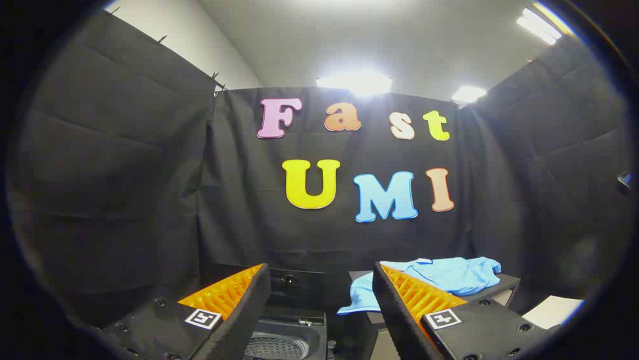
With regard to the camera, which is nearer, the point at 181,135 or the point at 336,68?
the point at 181,135

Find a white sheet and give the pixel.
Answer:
[552,311]

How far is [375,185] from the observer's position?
1172 mm

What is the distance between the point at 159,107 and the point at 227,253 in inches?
37.51

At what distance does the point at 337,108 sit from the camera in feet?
4.34

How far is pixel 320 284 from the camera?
54.3cm

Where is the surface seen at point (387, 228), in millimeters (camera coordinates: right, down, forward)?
(376, 309, 1094)

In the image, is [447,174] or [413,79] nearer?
[447,174]

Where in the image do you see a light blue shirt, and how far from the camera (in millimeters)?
(443, 278), 378 millimeters

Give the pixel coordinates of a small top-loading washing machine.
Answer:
(286, 346)

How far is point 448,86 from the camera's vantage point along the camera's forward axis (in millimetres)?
2809

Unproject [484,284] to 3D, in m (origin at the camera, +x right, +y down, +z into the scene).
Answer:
(0.364, 0.264, 0.296)

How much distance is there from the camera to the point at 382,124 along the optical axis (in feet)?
4.25

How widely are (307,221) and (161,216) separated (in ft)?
2.48

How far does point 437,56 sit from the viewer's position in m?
2.18

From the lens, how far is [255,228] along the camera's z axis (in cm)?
105.1

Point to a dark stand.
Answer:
[504,285]

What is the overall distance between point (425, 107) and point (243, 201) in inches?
57.69

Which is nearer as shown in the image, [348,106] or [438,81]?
[348,106]

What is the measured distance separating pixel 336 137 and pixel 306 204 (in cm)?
50.0

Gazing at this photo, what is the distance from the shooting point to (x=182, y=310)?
61 millimetres
